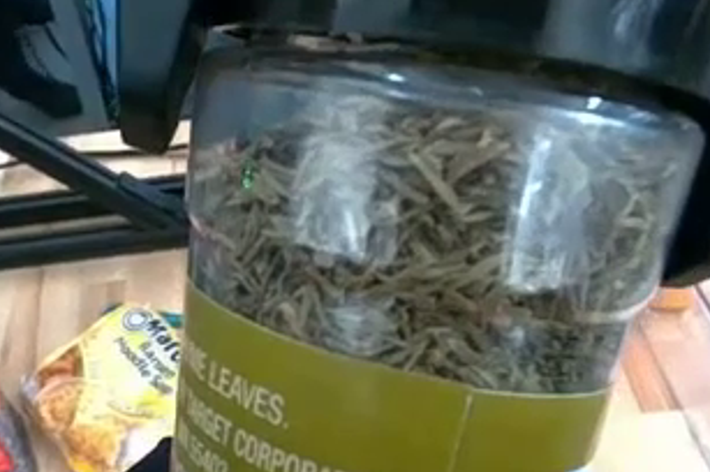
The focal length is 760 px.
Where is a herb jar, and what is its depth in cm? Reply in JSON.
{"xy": [401, 401], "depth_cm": 5.8}
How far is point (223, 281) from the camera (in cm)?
6.3
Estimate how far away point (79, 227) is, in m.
0.615
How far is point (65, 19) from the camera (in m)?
1.546
